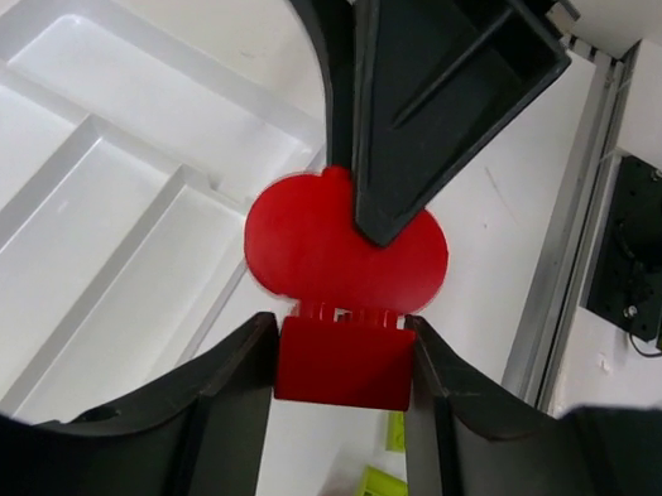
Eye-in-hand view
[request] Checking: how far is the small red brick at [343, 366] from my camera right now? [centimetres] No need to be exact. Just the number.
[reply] 13
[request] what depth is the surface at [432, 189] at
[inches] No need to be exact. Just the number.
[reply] 6
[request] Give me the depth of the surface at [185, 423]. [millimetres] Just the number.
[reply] 72
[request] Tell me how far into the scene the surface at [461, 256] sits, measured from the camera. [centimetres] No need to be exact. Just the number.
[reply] 45
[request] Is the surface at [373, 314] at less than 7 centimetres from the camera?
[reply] no
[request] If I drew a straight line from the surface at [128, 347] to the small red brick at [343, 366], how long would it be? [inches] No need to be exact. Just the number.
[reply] 11
